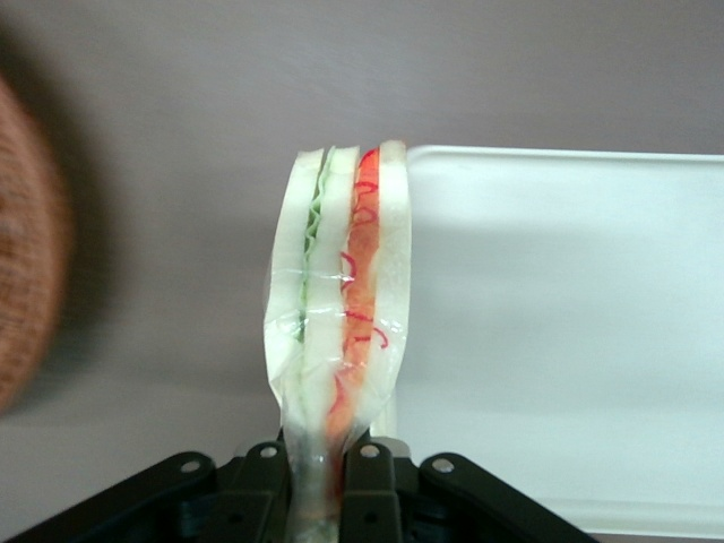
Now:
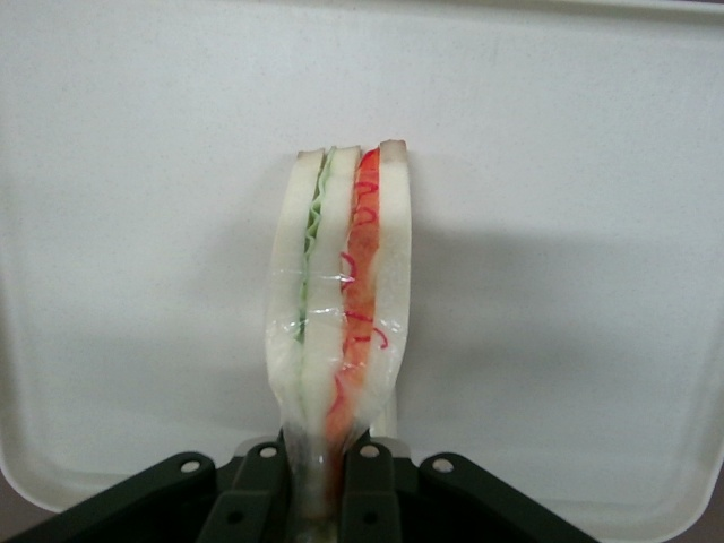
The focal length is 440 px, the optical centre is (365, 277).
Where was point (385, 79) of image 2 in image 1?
[680, 212]
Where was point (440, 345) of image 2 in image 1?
[697, 394]
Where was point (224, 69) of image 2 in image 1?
[566, 209]
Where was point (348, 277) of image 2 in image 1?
moved
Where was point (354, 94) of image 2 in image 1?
[656, 223]
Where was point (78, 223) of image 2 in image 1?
[442, 315]
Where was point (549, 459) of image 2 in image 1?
out of view
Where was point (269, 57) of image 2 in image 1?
[599, 200]
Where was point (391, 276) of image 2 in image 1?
moved
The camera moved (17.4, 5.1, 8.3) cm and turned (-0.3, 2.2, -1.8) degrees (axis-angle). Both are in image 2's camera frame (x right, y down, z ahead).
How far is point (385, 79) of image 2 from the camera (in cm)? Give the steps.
Same point in image 1: (680, 212)
Lens distortion: small
Without the rotation = (680, 212) rotated by (0.3, -2.2, 1.8) degrees = (657, 221)
Disparity in x = 657 − 385 = 272 px
Pixels from centre = 657 − 365 = 292 px
Depth = (focal length × move right − pixels from centre × move ahead) ÷ disparity = (440 × 17.4 − 292 × 8.3) ÷ 272 = (7656 − 2423.6) ÷ 272 = 5232.4 ÷ 272 = 19.2 cm
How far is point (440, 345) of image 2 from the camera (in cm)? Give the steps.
Same point in image 1: (697, 394)
Lens distortion: small
Without the rotation = (697, 394) rotated by (0.3, -2.2, 1.8) degrees = (667, 398)
Disparity in x = 667 − 440 = 227 px
Pixels from centre = 667 − 365 = 302 px
Depth = (focal length × move right − pixels from centre × move ahead) ÷ disparity = (440 × 17.4 − 302 × 8.3) ÷ 227 = (7656 − 2506.6) ÷ 227 = 5149.4 ÷ 227 = 22.7 cm
